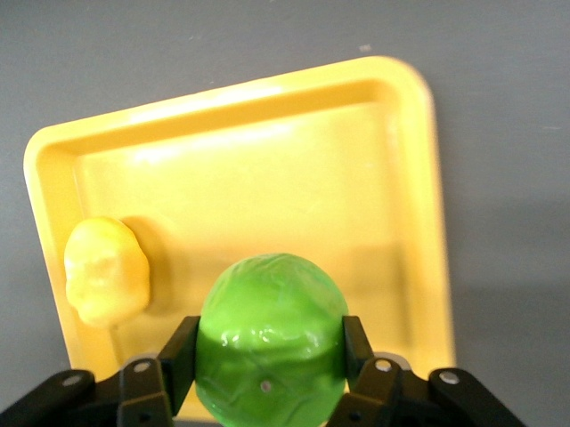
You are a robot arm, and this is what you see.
1. The point at [492, 252] to the point at [27, 138], how far (millimetres)? Digits only.
405
2. How far into the scene is the point at [27, 138], counting from the camera (millimetres)? Digits only.
316
3. Find the distance between the point at [421, 100] and the camera. Use millimetres. Digits only.
211
4. Can you tell if the point at [109, 191] is closer to the camera than the point at [299, 381]?
Nope
5. depth from camera for the point at [492, 252]
Use millimetres. Digits only.
241
6. Please report the distance between the lens and the point at [472, 114]. Use millimetres. Digits only.
230
